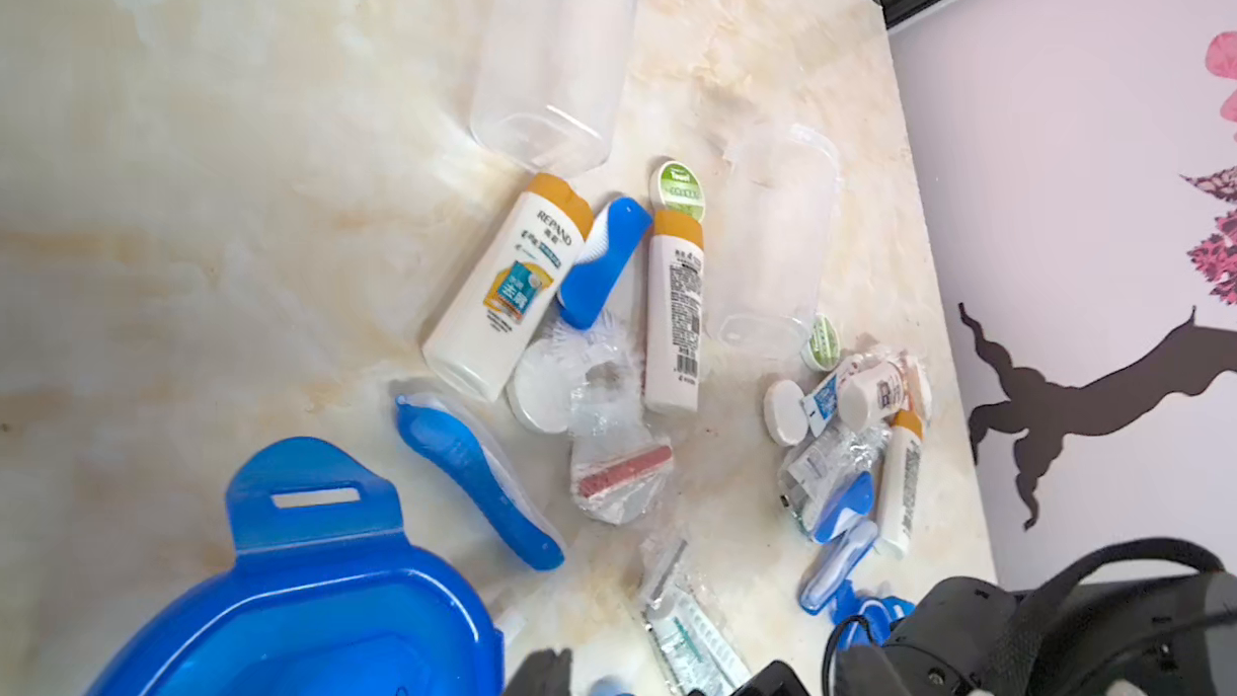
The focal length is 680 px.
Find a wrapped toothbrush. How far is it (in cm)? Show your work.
Position in the image: (478, 476)
Opposite edges: (402, 392), (563, 556)
Span in the image = √((563 − 402)² + (556 − 392)²) = 230 px
Actual span ≈ 10.6 cm
Distance = focal length × actual span / span in the image = 680 × 10.6 / 230 = 31.3 cm
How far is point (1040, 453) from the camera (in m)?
0.787
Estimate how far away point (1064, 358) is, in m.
0.773
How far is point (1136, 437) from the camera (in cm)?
72.5
